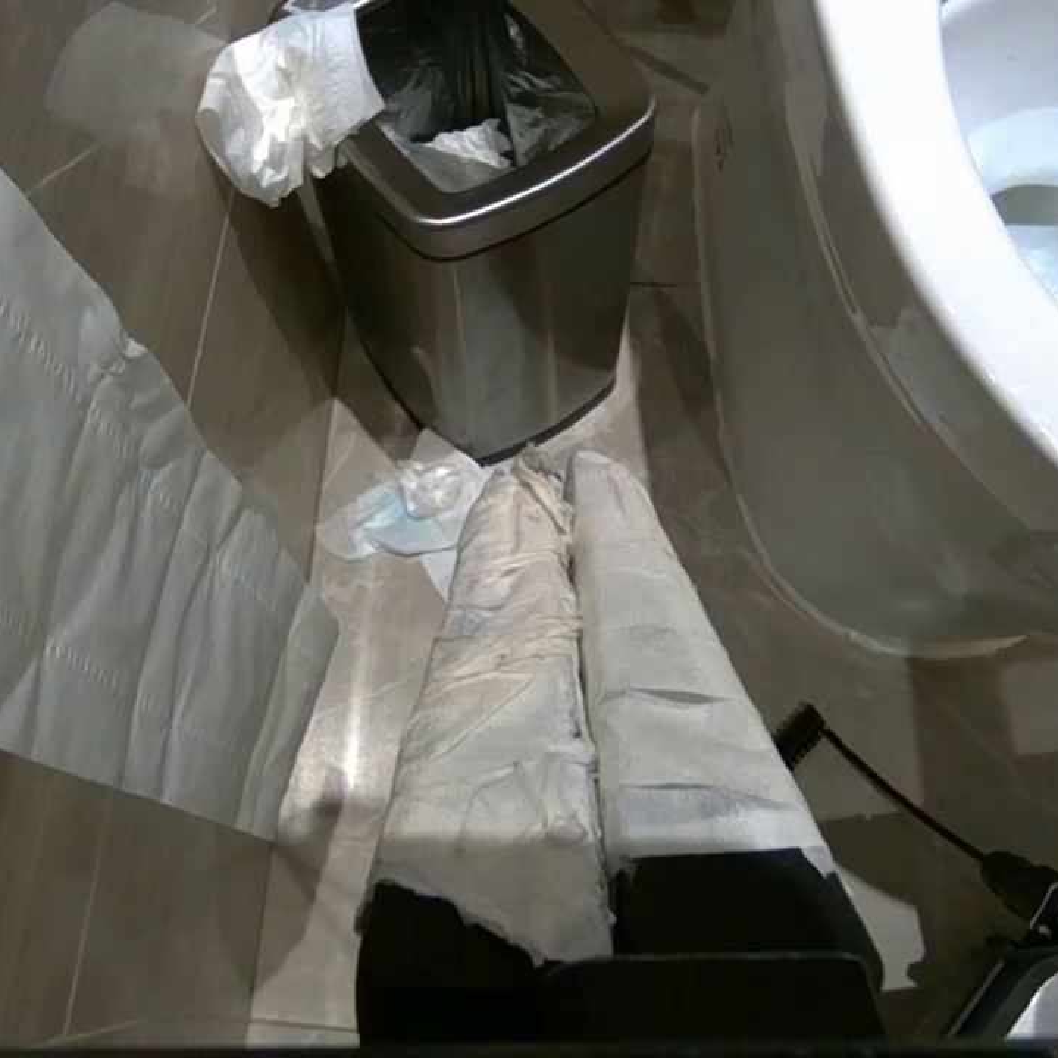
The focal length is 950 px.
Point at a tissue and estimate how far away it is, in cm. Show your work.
Location: (285, 105)
Edges: (209, 151), (364, 58)
Size in the image = √((364 − 209)² + (151 − 58)²) = 181 px
Real size ≈ 10.1 cm
Distance from the camera = focal length × real size ÷ size in the image = 950 × 10.1 ÷ 181 = 53.0 cm
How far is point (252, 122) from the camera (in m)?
0.532
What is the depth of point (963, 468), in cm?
39.1
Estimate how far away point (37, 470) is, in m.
0.203
